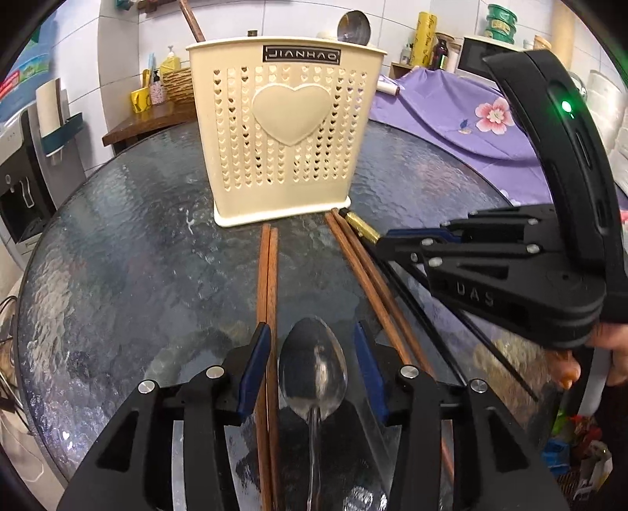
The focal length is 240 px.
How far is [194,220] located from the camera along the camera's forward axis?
21.0 cm

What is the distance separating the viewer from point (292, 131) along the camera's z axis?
0.515 feet

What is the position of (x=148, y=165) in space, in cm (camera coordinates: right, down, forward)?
(-26.3, -15.7, 29.4)

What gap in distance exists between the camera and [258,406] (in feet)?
0.37

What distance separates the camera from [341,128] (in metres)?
0.17

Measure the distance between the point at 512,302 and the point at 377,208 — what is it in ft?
0.65

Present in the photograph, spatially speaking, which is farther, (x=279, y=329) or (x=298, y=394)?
(x=279, y=329)

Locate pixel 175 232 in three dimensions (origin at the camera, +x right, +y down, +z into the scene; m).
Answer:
(-0.129, -0.030, 0.197)

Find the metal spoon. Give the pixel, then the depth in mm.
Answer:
(313, 373), 98 mm

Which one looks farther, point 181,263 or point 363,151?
point 363,151

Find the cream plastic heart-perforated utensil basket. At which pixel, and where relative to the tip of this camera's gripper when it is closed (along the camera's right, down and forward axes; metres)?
(282, 134), offset (-0.022, -0.130, 0.026)

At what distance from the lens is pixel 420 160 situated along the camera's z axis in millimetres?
364

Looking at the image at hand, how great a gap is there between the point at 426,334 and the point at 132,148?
1.898ft

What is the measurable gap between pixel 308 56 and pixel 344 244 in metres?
0.15

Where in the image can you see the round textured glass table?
(117, 275)

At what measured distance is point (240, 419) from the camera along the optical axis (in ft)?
0.20

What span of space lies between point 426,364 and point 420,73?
1.19 m

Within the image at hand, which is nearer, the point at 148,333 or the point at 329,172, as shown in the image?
the point at 148,333

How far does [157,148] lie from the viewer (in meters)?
0.34

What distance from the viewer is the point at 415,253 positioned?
13.4 cm
